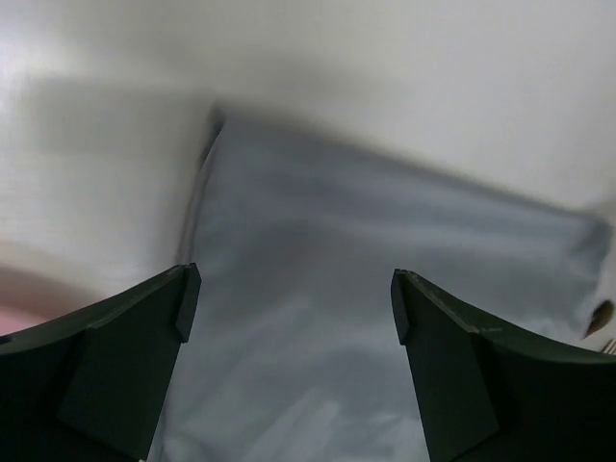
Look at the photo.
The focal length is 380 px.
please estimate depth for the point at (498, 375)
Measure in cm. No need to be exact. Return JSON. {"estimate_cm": 7}
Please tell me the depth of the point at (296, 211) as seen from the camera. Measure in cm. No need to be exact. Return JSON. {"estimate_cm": 23}
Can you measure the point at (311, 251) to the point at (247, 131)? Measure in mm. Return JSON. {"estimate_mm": 90}
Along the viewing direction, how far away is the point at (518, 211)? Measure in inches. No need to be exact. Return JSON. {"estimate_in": 13}
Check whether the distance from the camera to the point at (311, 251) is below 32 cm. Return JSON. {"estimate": true}
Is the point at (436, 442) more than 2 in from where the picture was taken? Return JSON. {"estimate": true}
